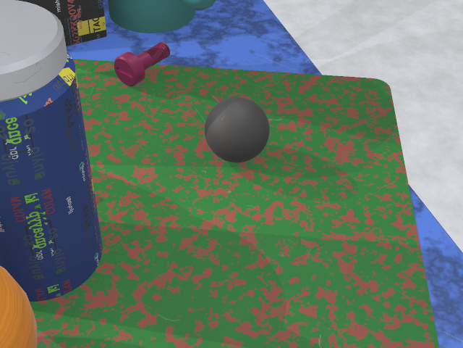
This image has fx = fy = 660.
Along the optical axis, the ball at (236, 130) is offset behind pixel (16, 46) by 5 inches.
Along the optical axis, the bolt at (137, 65) is offset behind pixel (30, 260) by 6 inches.
Along the optical axis, pixel (383, 30) is offset behind pixel (323, 308) by 56 inches.
Along the optical axis, pixel (101, 9) is offset behind pixel (45, 54) by 10 inches.
Straight-line distance, the ball at (236, 130) to pixel (6, 313): 7 inches.
Going straight from pixel (45, 54) to the bolt at (137, 65) covers 8 inches.
